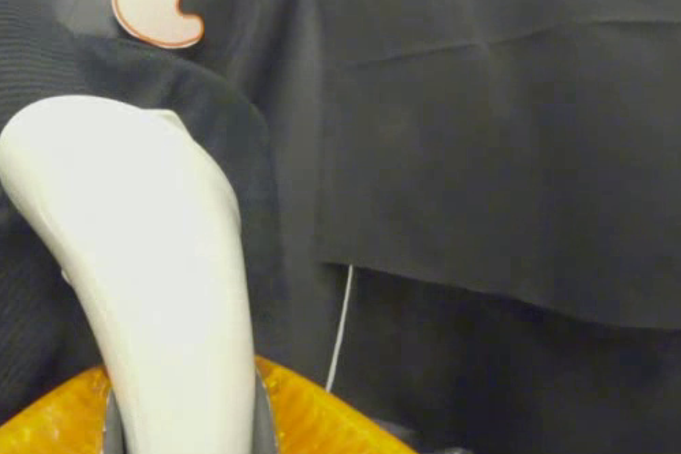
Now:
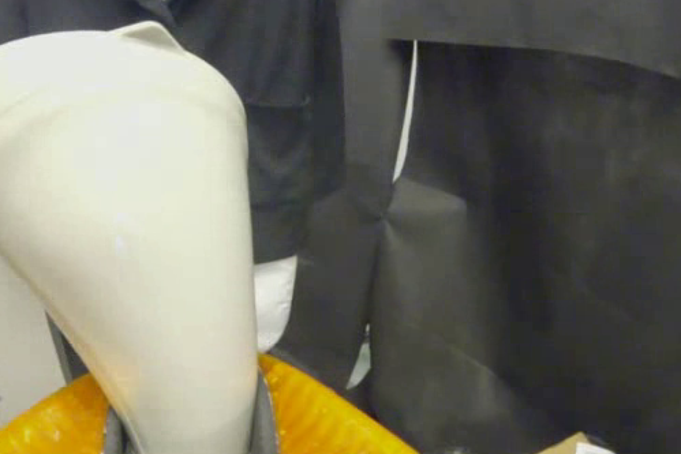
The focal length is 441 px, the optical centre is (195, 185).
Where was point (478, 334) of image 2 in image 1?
out of view
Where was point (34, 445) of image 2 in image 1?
on the gripper
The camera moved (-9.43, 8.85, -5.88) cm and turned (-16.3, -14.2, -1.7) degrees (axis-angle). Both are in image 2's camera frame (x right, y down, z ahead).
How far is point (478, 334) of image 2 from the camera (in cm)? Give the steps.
Same point in image 1: out of view, so can't triangulate
Depth by eye: about 73.3 cm
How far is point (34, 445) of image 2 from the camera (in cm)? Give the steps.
Same point in image 1: it moves with the camera, so can't triangulate
Depth by eye: about 8.1 cm
